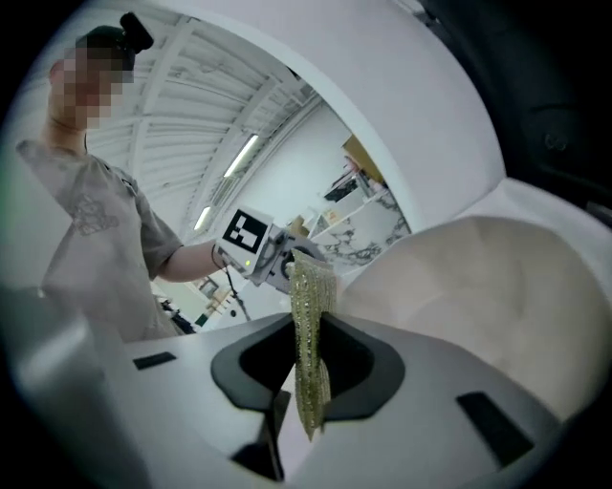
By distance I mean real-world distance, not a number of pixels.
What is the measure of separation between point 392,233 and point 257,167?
417.4 centimetres

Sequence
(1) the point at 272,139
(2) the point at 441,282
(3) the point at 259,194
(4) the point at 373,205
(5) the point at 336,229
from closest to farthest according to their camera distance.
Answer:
1. (2) the point at 441,282
2. (4) the point at 373,205
3. (5) the point at 336,229
4. (1) the point at 272,139
5. (3) the point at 259,194

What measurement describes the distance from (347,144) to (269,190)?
11.463ft

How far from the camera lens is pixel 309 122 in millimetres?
2936

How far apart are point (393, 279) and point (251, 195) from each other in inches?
190.96

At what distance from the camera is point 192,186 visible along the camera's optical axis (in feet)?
8.821

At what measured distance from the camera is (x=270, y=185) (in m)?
4.070

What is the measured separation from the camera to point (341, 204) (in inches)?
40.35

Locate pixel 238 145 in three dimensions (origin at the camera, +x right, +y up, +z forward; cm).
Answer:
(-149.5, 204.6, 256.0)

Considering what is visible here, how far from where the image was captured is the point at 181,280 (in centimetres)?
28.8

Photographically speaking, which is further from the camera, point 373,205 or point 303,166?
point 303,166

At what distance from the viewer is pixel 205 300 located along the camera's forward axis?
353.0 centimetres

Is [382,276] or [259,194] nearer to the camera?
[382,276]

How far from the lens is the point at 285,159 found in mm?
3577

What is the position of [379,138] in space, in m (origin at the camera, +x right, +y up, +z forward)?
(0.121, 0.179, 0.205)

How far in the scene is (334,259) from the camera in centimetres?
72.7

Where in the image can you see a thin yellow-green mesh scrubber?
(308, 315)

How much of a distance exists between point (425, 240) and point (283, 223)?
178.87 inches
